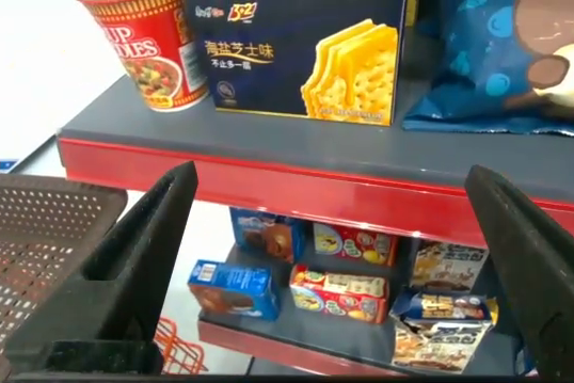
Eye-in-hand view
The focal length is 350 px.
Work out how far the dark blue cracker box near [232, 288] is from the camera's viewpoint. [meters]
0.562 meters
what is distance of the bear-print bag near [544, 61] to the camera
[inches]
8.9 inches
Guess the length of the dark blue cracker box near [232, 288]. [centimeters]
14.9 centimeters
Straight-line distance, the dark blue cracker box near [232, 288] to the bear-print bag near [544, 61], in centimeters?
49.3 centimeters
